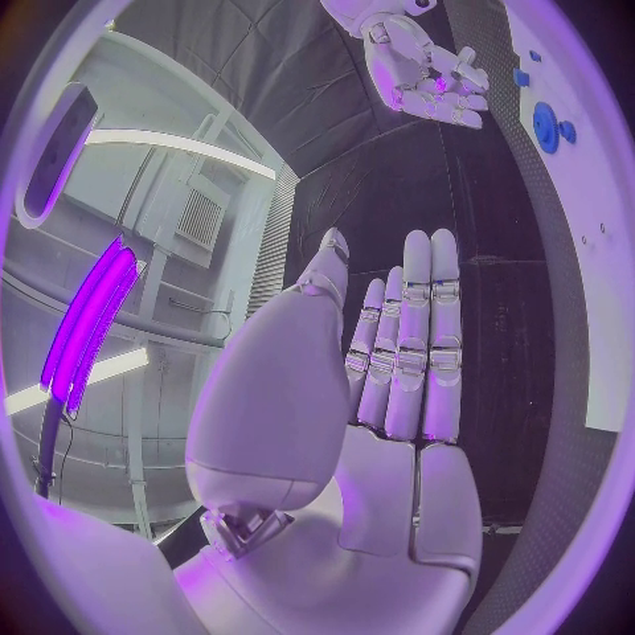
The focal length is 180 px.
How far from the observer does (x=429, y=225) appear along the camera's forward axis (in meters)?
0.64

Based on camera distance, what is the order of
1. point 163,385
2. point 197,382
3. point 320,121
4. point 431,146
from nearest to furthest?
1. point 431,146
2. point 320,121
3. point 163,385
4. point 197,382

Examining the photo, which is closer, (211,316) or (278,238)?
(278,238)

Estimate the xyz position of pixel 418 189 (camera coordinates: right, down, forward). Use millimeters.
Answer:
(462, -487, 683)

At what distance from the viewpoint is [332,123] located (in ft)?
2.88

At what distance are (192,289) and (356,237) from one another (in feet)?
6.50

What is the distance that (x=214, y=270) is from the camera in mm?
1958

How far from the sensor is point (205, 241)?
178.3cm

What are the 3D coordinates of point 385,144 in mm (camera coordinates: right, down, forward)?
(389, -830, 831)

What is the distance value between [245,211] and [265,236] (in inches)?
28.37

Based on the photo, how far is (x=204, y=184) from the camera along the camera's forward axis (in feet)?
5.37

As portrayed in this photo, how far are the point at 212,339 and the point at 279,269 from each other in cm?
106.2

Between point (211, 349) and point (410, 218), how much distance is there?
6.347 feet

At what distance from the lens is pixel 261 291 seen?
133.1cm

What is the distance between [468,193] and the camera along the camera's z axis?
0.54 m

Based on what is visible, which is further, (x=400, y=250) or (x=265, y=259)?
(x=265, y=259)

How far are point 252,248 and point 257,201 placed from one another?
507 millimetres

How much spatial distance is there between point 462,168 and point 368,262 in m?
0.60

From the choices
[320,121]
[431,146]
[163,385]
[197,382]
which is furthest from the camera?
[197,382]

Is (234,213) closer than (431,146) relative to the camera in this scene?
No

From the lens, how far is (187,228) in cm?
158.1

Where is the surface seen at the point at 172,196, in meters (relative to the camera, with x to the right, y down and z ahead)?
(-1.412, -0.946, 1.220)

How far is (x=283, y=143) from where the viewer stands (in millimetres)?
1026
